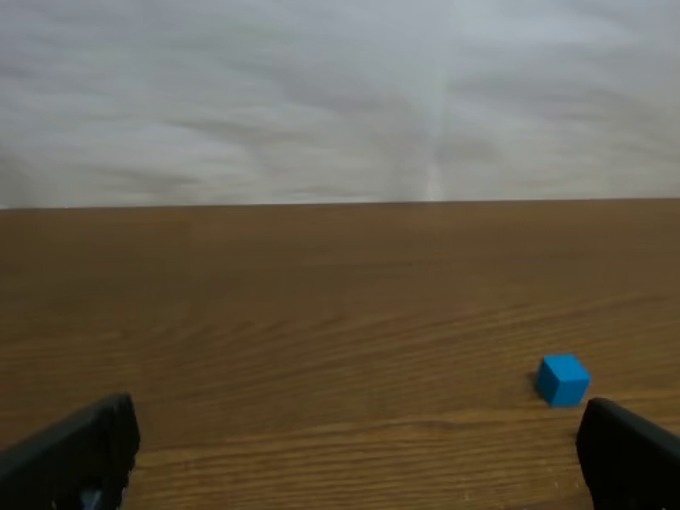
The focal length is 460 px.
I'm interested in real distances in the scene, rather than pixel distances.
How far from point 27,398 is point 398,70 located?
20.18 inches

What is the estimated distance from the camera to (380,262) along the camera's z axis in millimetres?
514

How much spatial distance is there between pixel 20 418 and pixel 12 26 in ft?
1.360

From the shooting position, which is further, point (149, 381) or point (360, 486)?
point (149, 381)

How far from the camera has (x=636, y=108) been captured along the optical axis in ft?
2.156

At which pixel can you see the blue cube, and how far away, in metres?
(561, 381), 0.327 metres

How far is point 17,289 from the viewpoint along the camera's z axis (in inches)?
17.13

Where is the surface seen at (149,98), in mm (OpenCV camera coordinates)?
(-225, -185, 548)

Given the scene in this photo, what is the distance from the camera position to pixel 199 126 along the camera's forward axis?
1.887 ft

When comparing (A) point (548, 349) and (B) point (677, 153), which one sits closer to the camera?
(A) point (548, 349)

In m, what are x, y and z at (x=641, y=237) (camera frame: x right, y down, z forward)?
(0.413, -0.024, 0.614)

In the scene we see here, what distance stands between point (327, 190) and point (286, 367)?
33.7cm

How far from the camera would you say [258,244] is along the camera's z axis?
540 millimetres

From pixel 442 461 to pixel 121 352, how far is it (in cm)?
25.9

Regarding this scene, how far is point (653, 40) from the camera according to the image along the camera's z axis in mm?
608

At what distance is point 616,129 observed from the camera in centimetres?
67.0

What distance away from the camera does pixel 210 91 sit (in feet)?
1.824
